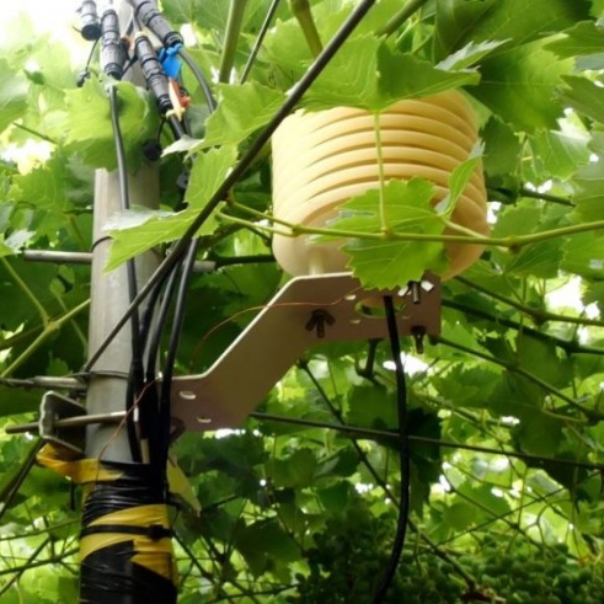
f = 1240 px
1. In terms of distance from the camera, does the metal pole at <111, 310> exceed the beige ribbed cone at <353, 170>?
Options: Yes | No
Yes
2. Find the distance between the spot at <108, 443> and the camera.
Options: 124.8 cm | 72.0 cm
72.0 cm
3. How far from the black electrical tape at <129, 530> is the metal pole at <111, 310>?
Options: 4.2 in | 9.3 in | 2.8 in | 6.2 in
6.2 in
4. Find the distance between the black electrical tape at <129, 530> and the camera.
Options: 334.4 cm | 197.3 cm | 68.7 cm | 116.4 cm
68.7 cm
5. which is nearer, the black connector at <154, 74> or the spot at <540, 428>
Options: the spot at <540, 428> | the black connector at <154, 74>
the black connector at <154, 74>
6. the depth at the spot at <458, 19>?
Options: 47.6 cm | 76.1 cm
76.1 cm
